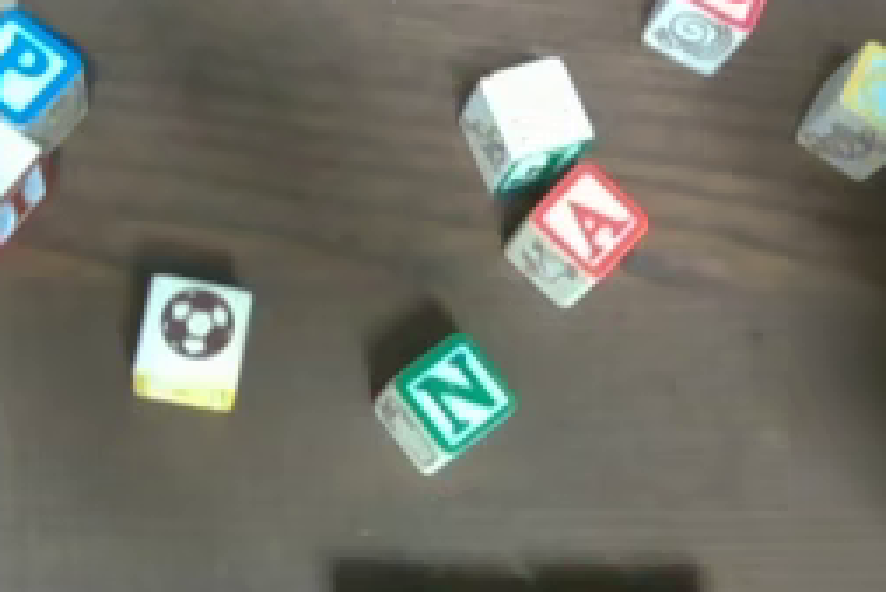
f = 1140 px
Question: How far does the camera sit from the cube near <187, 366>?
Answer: ~32.6 cm

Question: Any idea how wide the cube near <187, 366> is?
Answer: ~2.9 cm

